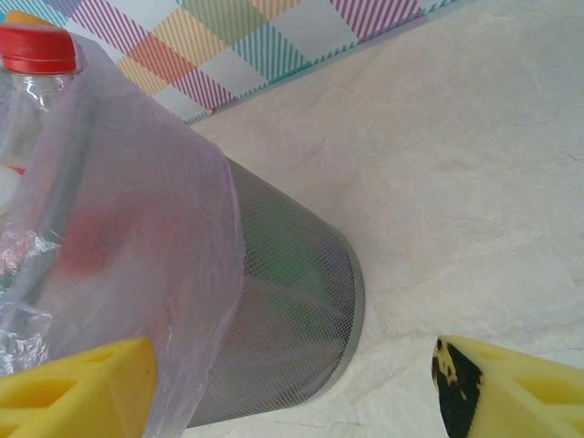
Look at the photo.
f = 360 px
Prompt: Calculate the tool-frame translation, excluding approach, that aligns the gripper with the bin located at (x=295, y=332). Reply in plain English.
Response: The alignment correction needed for the bin located at (x=295, y=332) in gripper coordinates is 0.3cm to the right and 11.4cm down.

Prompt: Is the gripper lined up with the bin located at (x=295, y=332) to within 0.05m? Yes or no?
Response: no

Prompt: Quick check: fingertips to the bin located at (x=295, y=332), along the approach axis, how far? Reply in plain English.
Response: Measured along the approach axis, the fingertips are short of the bin located at (x=295, y=332) by 12.8cm.

